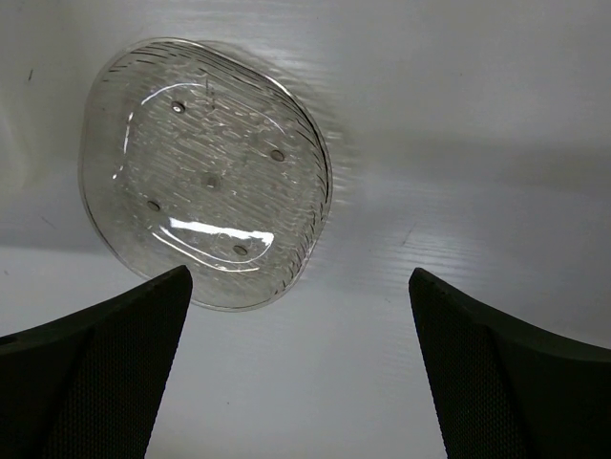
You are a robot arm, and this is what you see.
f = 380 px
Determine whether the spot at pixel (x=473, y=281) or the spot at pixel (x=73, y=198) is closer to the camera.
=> The spot at pixel (x=473, y=281).
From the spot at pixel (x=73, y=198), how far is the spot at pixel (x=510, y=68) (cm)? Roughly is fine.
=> 27 cm.
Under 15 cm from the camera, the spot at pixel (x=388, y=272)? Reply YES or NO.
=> NO.
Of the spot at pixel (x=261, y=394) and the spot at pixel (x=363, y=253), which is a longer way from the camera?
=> The spot at pixel (x=261, y=394).
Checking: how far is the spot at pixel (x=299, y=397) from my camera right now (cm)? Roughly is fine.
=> 27 cm.
